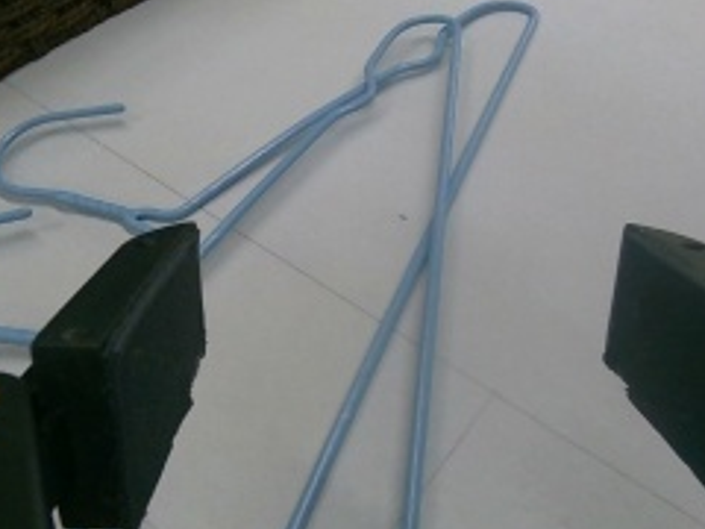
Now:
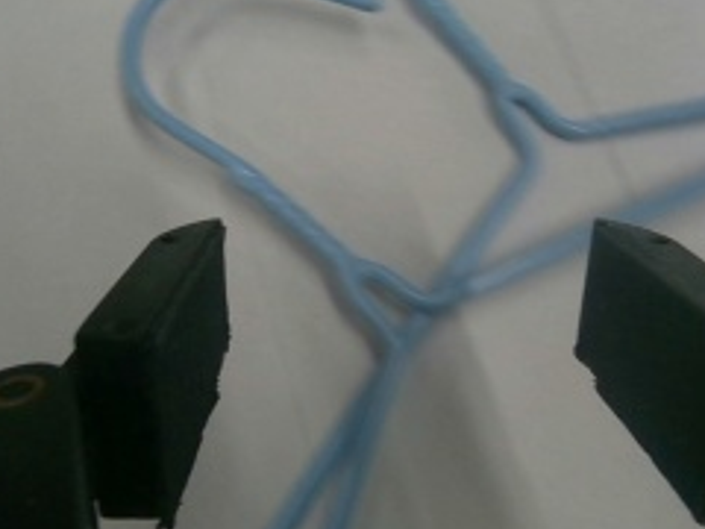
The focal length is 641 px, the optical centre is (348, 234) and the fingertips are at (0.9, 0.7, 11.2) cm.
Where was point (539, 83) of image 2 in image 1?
[149, 203]
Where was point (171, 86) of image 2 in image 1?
out of view
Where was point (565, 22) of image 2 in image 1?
[152, 169]
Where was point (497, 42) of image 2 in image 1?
[117, 197]
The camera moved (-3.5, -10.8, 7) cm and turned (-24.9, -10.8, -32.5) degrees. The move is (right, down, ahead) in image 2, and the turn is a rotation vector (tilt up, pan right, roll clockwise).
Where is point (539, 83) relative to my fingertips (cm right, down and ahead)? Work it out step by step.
Match in image 1: (149, 203)
Lens distortion: small
With the camera's turn undone = (149, 203) rotated by (24.9, 10.8, 32.5) degrees = (388, -166)
Disparity in y = -166 - 83 = -249 px
Pixels from centre = -166 - 234 = -400 px
Depth = (focal length * move down - pixels from centre * move ahead) / disparity = (641 * (-10.8) - (-400) * 7) / (-249) = (-6922.8 - (-2800)) / (-249) = -4122.8 / (-249) = 16.6 cm
Right of the camera = (x - centre x) * depth / focal length = (539 - 348) * 16.6 / 641 = 4.9 cm
Down from the camera = (y - centre y) * depth / focal length = (83 - 234) * 16.6 / 641 = -3.9 cm
Offset = (right, down, depth) - fingertips = (4.9, -3.9, 16.6) - (0.9, 0.7, 11.2) = (4.0, -4.6, 5.4) cm
Between the fingers? no
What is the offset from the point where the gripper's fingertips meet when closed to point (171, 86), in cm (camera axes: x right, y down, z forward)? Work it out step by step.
Match in image 1: out of view, so can't triangulate
Depth ≈ 16.0 cm
Right of the camera = (x - centre x) * depth / focal length = (171 - 348) * 16.0 / 641 = -4.4 cm
Down from the camera = (y - centre y) * depth / focal length = (86 - 234) * 16.0 / 641 = -3.7 cm
Offset = (right, down, depth) - fingertips = (-4.4, -3.7, 16.0) - (0.9, 0.7, 11.2) = (-5.3, -4.4, 4.8) cm
Between the fingers? no
